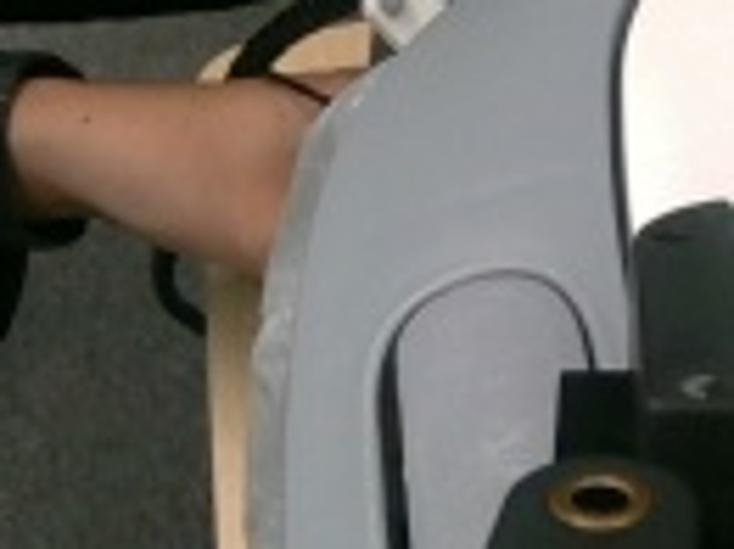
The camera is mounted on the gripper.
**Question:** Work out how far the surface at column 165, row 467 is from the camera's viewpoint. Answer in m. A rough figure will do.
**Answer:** 1.29 meters

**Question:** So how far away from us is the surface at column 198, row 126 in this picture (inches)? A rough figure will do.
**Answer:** 15 inches

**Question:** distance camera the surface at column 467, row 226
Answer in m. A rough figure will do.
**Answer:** 0.13 meters

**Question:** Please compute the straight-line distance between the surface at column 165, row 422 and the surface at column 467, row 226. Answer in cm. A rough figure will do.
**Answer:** 121 centimeters

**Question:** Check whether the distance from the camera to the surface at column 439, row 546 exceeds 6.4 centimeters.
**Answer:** yep

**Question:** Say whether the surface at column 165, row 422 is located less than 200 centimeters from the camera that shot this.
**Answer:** yep

